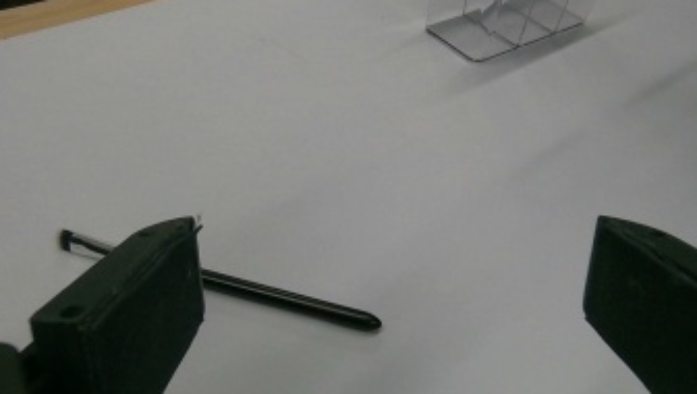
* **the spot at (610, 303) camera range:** 7.6 centimeters
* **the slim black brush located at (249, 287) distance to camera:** 19.2 centimeters
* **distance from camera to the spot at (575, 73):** 31.8 centimeters
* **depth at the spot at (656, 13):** 38.4 centimeters
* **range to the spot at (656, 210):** 23.4 centimeters
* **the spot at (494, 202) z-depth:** 23.4 centimeters
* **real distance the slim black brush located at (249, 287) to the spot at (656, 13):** 40.8 centimeters
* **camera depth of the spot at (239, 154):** 25.1 centimeters
